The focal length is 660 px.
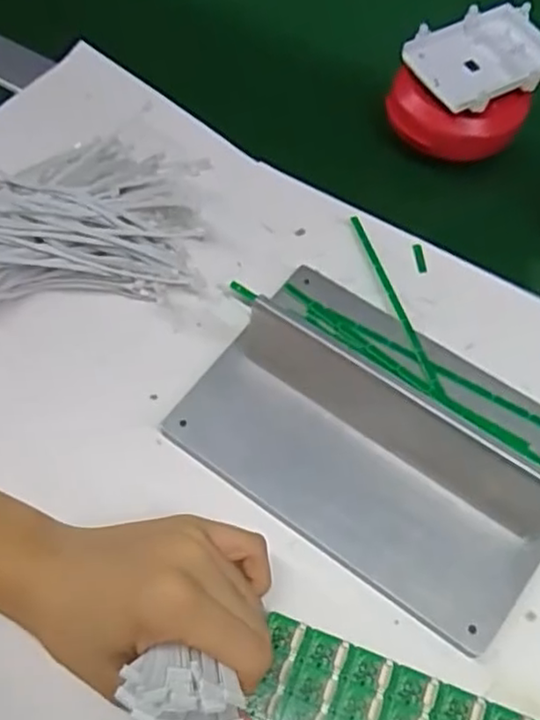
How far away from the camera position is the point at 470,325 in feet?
1.362

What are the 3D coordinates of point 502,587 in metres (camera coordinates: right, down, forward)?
(0.114, 0.114, 0.332)

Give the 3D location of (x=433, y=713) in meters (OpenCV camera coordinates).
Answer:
(0.074, 0.161, 0.293)

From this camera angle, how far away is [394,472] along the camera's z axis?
0.351 m

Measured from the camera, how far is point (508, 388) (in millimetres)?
388

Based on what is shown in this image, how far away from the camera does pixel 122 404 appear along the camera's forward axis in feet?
1.219

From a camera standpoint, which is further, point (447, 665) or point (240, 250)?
point (240, 250)

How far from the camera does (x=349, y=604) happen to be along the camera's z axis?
33.0 centimetres

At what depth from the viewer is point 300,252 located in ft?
1.442

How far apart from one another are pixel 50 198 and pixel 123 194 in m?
0.045

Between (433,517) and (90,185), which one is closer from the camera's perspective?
(433,517)

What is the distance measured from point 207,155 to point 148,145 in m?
0.041

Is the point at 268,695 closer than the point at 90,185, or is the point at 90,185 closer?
the point at 268,695

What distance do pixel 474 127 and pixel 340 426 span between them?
0.728 ft

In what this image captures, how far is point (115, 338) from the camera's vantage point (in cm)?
39.4

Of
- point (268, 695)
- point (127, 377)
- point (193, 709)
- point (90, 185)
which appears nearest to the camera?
point (193, 709)

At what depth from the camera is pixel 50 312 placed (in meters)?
0.396

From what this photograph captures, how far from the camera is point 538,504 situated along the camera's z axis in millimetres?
317

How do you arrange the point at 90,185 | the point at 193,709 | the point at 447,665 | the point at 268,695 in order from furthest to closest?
the point at 90,185
the point at 447,665
the point at 268,695
the point at 193,709

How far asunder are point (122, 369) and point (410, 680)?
0.741 ft

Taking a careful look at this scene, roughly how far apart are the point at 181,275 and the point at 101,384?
85mm

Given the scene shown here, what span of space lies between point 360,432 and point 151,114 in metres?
0.254

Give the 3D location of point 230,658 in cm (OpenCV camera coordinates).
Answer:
(-1.6, 12.1, 25.3)
